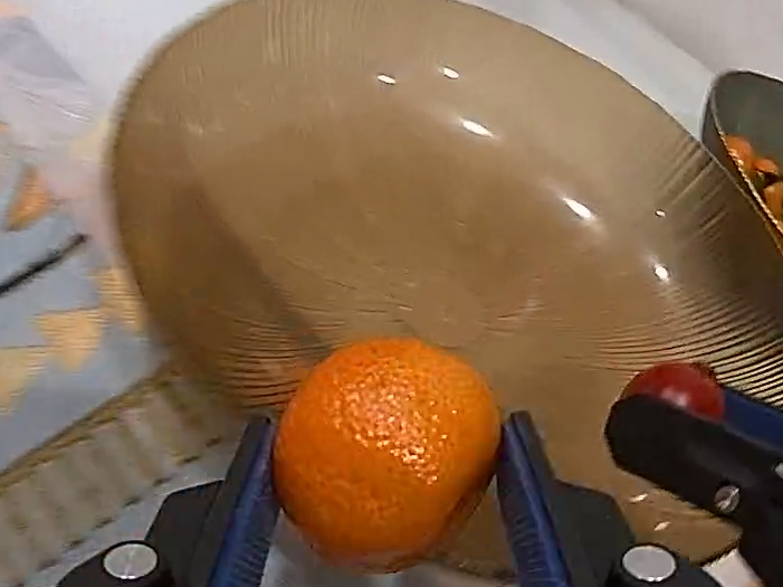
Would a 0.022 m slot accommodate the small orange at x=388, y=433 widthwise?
No.
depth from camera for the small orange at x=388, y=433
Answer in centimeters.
10.9 cm.
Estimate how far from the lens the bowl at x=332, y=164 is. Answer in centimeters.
30.2 cm.
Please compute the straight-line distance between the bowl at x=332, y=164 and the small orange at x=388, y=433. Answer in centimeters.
20.7 cm.
